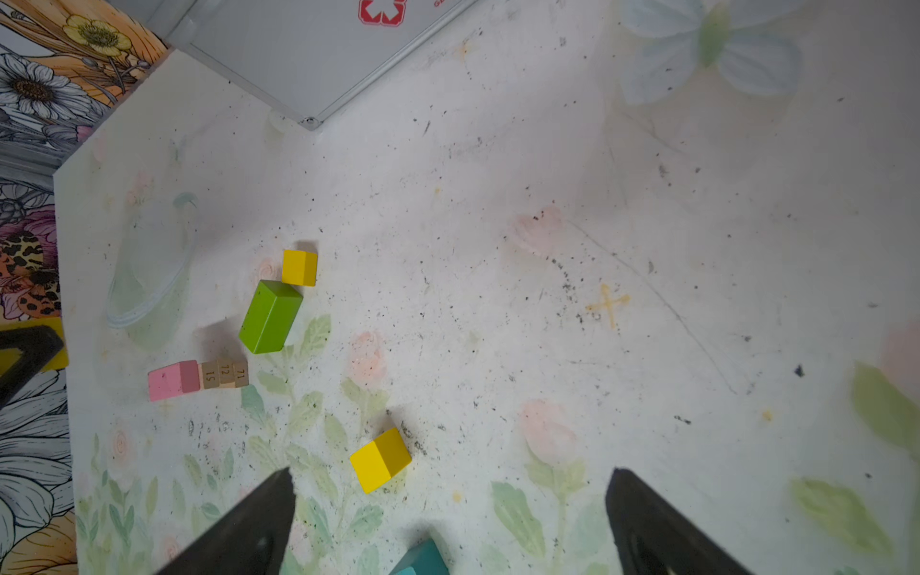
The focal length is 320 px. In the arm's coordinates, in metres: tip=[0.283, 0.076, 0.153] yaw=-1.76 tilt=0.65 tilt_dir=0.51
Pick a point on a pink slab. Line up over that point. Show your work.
Pink slab: at (173, 382)
Where the gripper would land: (539, 385)
Gap right in the picture ≈ -0.332 m
Gap up in the picture ≈ -0.014 m
Picture right, in the arm's axes = (cos(yaw), sin(yaw)) = (cos(-1.76), sin(-1.76)) = (-0.188, -0.982)
Picture up, in the arm's axes = (-sin(yaw), cos(yaw)) = (0.982, -0.188)
Move = gap right × picture right + gap up × picture up = -0.332 × (-0.188, -0.982) + (-0.014) × (0.982, -0.188) = (0.049, 0.329) m
New position = tip + move = (0.283, 0.076) + (0.049, 0.329) = (0.332, 0.405) m
Length of the move = √(0.049² + 0.329²) = 0.333 m
Lined up before the move (within 0.02 m)? 0.333 ≥ 0.02, so no
